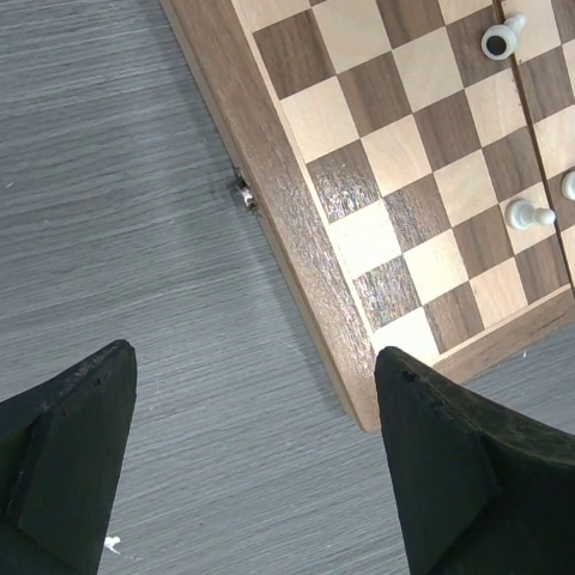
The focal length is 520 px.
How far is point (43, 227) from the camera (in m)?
0.242
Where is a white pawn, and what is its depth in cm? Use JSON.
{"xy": [525, 216], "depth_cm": 26.4}
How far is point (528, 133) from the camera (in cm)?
26.6
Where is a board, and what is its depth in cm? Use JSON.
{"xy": [391, 132], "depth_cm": 24.8}
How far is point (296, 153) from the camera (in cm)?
23.9
